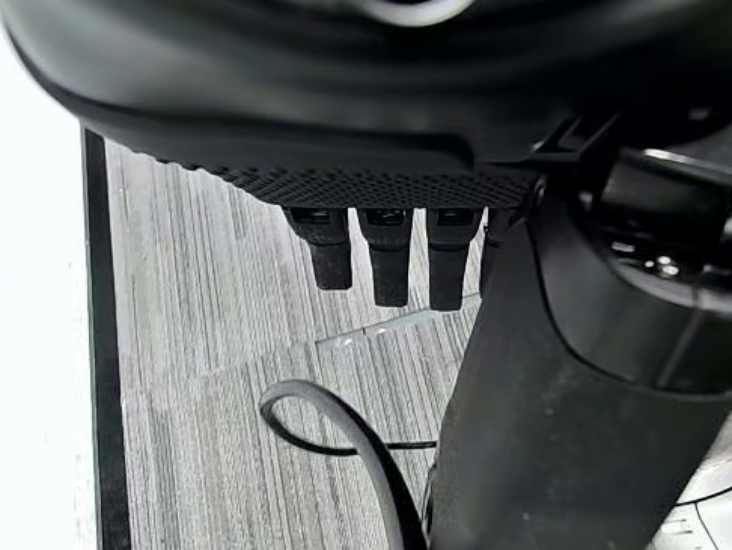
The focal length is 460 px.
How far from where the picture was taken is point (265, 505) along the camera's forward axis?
2.114ft

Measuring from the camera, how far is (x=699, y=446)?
5.4cm

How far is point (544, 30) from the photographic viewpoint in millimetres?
45

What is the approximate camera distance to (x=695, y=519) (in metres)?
0.263

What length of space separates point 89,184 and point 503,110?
2.966 ft

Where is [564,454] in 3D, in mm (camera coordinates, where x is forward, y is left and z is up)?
(63, -28, -26)

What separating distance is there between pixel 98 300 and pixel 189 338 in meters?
0.143

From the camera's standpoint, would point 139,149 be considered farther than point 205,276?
No

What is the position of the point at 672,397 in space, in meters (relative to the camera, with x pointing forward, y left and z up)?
(0.051, -0.037, -0.015)

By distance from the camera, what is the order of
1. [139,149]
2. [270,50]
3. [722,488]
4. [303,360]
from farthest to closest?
[303,360]
[722,488]
[139,149]
[270,50]

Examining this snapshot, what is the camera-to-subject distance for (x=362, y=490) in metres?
0.596

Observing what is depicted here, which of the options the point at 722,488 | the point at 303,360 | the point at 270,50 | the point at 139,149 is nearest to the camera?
the point at 270,50

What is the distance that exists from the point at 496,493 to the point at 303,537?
626 mm

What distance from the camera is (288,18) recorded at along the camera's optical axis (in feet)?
0.157

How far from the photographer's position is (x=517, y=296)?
0.198 ft

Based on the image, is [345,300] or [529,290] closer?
[529,290]

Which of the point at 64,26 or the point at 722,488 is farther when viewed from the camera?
the point at 722,488

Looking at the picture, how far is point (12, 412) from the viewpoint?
2.086ft

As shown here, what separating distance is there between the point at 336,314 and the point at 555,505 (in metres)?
0.623

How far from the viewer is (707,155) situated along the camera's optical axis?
0.174ft

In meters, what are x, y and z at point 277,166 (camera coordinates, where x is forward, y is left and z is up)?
(0.069, 0.013, 0.016)

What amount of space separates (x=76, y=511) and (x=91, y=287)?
0.314 metres
